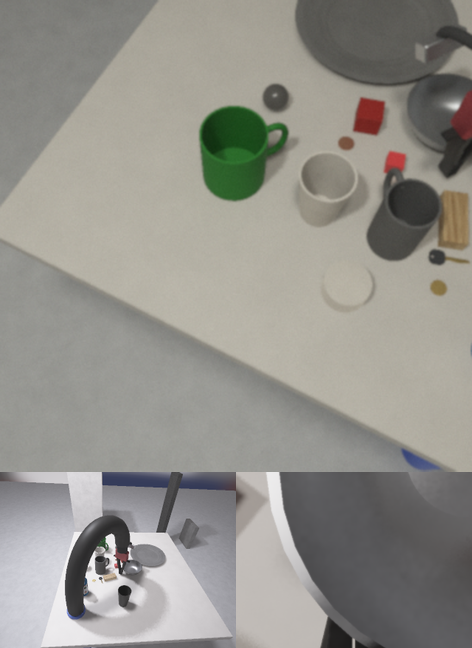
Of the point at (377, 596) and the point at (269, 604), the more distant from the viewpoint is the point at (269, 604).
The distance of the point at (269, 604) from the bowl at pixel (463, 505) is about 8.5 cm.
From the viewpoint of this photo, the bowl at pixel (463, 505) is 15.7 cm away.
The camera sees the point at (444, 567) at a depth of 15.9 cm.
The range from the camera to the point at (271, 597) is 17.6 cm.
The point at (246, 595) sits 17.5 cm from the camera.
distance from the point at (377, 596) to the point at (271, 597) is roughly 5.2 cm
